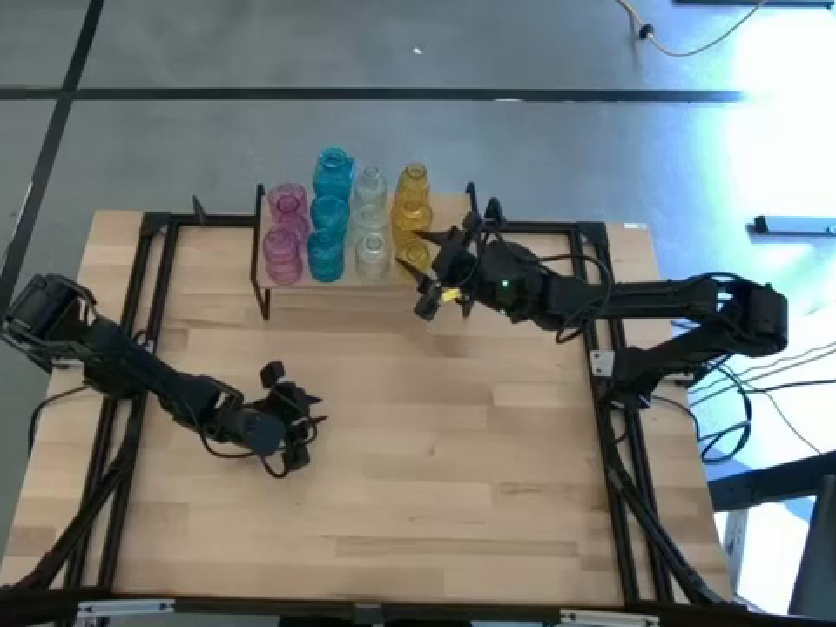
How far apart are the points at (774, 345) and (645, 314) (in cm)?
14.6
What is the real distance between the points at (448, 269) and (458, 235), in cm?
9.1
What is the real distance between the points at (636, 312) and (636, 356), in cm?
20.7
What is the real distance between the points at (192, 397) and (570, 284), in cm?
56.5
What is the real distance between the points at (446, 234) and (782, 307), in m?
0.44
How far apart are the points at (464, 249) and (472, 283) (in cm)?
5.6
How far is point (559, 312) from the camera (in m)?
0.77
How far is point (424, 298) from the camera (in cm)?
84.9
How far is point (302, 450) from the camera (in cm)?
89.3
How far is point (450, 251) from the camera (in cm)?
79.4
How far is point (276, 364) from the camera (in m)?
0.94
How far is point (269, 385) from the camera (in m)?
0.95
